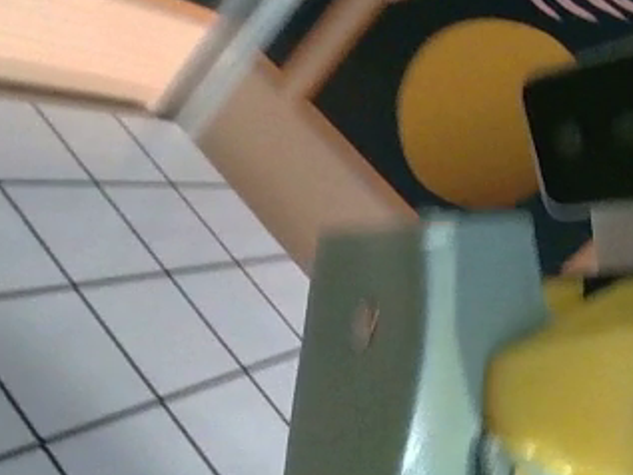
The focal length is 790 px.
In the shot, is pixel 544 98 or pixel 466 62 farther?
pixel 466 62

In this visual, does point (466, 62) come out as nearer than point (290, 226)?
Yes

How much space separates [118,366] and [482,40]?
0.47m

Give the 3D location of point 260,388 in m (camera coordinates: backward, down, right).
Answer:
(-0.585, 0.113, -0.042)

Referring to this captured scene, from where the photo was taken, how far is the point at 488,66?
0.76 m

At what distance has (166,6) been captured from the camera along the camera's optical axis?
2.537 feet

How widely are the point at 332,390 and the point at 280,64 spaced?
0.74m

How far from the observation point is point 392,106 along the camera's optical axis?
0.80 meters

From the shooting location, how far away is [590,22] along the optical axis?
71.5 centimetres

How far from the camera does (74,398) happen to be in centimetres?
45.5

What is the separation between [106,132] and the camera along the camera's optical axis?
0.72m

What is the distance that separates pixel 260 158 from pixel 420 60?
0.20m

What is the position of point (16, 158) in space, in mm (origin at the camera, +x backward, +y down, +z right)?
(-597, -59, -225)

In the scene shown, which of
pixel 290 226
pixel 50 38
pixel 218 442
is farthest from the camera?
pixel 290 226

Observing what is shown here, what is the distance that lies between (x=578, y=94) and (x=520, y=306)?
0.263 ft

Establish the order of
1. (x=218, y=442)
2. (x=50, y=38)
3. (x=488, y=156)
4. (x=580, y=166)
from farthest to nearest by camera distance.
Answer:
(x=488, y=156), (x=50, y=38), (x=218, y=442), (x=580, y=166)

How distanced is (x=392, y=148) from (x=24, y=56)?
0.35 metres

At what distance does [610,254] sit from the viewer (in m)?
0.23

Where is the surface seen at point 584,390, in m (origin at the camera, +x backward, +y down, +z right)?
(-0.149, 0.029, 0.051)

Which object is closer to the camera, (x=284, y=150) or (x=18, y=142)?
(x=18, y=142)

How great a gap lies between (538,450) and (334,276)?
52mm

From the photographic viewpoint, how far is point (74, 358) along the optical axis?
47.9cm

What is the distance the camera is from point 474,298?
14.6cm
